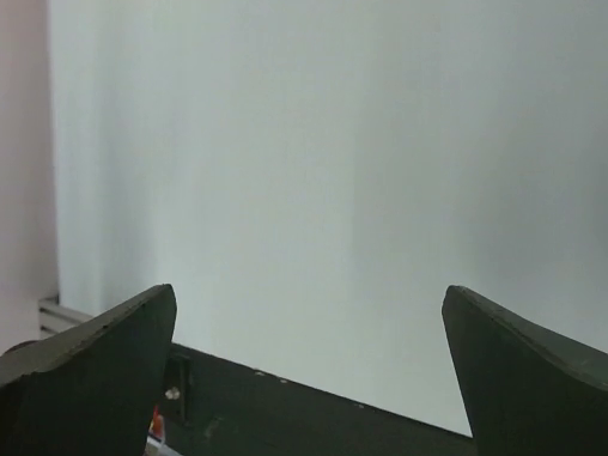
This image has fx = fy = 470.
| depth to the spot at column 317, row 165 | 35.8 cm. |
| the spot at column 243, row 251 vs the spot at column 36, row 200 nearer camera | The spot at column 243, row 251. |
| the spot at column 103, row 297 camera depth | 60.1 cm. |
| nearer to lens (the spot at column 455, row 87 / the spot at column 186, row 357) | The spot at column 455, row 87. |
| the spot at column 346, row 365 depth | 34.4 cm. |
